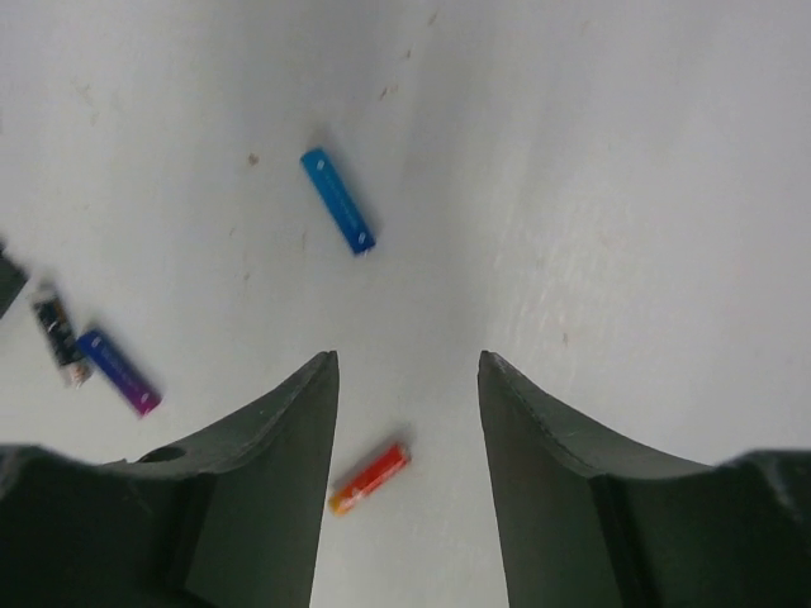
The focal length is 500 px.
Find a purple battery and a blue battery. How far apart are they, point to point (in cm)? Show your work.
Purple battery: at (99, 348), depth ≈ 21.1 cm
Blue battery: at (317, 164), depth ≈ 18.6 cm
Difference across the image ≈ 12.2 cm
Depth difference = 21.1 - 18.6 = 2.5 cm
Straight-line distance = √(difference across the image² + depth difference²) = √(12.2² + 2.5²) = 12.5 cm
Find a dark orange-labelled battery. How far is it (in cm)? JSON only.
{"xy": [395, 459], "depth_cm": 21.3}
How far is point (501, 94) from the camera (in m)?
0.184
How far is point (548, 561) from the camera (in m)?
0.076
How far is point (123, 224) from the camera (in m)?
0.205
